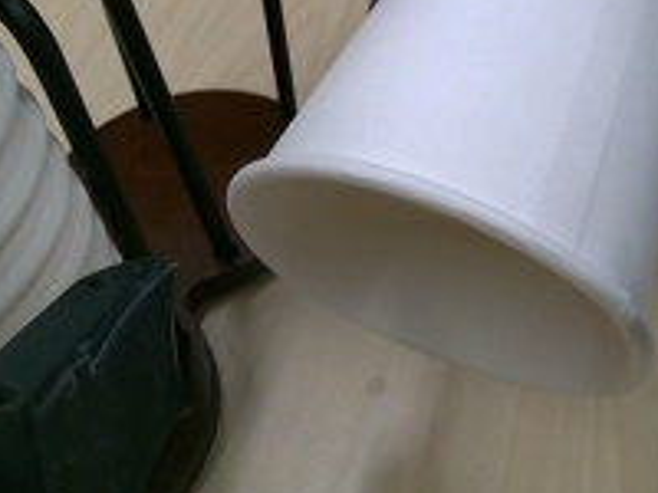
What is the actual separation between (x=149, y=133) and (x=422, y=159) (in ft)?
0.686

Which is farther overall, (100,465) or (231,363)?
(231,363)

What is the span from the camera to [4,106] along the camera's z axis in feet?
0.433

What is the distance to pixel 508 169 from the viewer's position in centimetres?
10.2

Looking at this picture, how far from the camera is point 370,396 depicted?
21.2cm

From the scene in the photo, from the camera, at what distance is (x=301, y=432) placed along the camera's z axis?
20.7 centimetres

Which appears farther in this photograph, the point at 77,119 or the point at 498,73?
the point at 77,119

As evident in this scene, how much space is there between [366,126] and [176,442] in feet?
0.409

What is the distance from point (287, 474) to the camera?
19.9 cm

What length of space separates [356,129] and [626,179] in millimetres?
44

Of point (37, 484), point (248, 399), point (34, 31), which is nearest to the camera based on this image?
point (37, 484)

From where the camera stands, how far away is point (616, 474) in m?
0.186

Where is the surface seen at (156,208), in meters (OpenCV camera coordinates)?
(-0.062, -0.014, 0.261)

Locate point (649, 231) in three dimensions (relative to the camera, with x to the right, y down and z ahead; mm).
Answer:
(52, -2, 113)

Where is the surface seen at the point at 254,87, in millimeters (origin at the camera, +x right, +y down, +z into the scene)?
(-33, -73, 327)

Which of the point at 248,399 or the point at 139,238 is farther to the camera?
the point at 248,399

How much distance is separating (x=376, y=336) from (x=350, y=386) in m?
0.019

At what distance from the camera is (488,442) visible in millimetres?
197

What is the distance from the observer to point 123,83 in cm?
33.6

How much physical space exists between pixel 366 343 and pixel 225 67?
174 mm

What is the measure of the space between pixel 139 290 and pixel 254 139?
201 millimetres

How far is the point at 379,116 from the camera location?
0.356 feet

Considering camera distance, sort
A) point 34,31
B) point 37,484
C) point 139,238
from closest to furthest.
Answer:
point 37,484, point 34,31, point 139,238
